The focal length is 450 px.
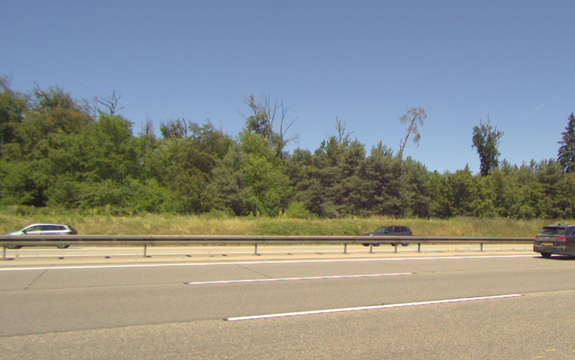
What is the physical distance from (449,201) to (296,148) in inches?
955

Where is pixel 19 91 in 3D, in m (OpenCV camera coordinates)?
(-40.46, -12.72, 76.22)

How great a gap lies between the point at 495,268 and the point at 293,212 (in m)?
34.2

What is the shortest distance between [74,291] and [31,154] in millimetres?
56815

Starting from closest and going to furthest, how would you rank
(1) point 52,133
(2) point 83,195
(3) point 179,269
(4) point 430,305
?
(4) point 430,305
(3) point 179,269
(2) point 83,195
(1) point 52,133

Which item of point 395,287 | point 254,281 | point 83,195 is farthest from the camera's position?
point 83,195

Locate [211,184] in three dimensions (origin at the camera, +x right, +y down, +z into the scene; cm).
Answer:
(-918, 58, 5716)

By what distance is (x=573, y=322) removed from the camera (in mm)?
5836

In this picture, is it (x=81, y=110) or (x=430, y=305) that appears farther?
(x=81, y=110)

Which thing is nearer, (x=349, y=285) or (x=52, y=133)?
(x=349, y=285)

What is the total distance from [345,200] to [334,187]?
3.55 m

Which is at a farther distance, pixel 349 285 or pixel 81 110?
pixel 81 110

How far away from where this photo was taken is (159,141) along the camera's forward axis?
272 feet

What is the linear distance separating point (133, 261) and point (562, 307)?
11.1 meters

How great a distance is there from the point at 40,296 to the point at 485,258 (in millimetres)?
13199

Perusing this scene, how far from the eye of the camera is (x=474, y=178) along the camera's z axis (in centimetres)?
6964

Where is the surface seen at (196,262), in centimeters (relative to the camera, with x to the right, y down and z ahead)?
(-255, 227, 1316)

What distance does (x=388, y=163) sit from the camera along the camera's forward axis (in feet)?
208

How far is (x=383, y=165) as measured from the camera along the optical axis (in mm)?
63749

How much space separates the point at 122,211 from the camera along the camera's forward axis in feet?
147

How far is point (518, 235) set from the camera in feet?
53.7

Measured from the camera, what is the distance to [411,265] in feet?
42.0

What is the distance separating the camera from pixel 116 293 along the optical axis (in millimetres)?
8258
